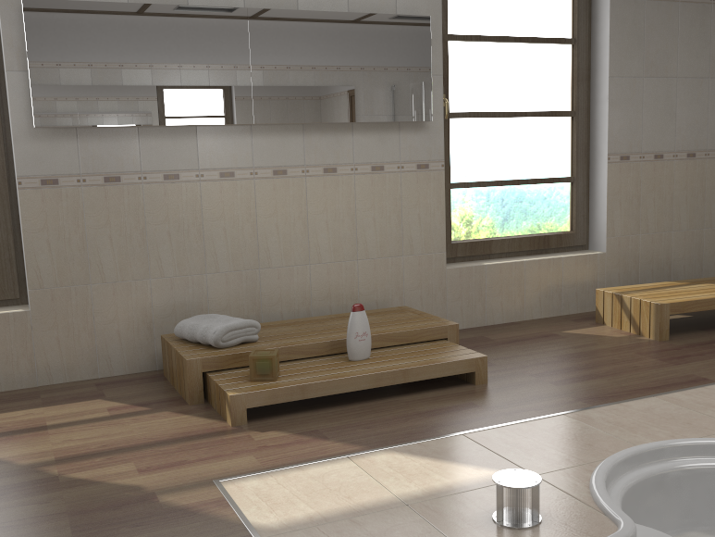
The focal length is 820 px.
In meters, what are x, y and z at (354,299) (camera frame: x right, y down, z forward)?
(-0.02, 0.19, 4.89)

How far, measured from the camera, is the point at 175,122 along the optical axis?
4.28 meters

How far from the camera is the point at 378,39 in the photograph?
4.69 metres

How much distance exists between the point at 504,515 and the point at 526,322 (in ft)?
9.78

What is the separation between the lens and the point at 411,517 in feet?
8.32

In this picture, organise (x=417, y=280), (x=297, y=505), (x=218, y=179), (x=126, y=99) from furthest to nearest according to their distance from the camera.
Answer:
(x=417, y=280) > (x=218, y=179) > (x=126, y=99) > (x=297, y=505)

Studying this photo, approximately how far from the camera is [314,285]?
4.78 meters

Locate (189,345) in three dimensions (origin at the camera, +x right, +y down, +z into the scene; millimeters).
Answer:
(-830, 381, 4046)

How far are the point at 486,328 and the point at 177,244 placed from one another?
2023 millimetres

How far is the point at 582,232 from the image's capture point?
5728mm

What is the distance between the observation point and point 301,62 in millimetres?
4517

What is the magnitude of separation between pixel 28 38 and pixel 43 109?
1.09 ft

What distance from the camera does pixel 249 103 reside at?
4.43 m

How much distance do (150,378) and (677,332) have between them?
3.08 meters

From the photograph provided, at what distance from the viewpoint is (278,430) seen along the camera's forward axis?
339 centimetres

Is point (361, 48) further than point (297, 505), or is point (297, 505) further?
point (361, 48)

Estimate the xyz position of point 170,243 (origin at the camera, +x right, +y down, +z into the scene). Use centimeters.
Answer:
(-100, -14, 442)

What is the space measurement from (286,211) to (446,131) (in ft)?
4.05

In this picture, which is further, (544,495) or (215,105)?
(215,105)

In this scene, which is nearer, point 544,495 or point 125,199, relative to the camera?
point 544,495

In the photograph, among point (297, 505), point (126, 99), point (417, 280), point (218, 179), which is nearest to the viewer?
point (297, 505)

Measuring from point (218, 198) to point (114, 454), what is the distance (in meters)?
1.72

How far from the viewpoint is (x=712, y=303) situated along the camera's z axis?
479cm
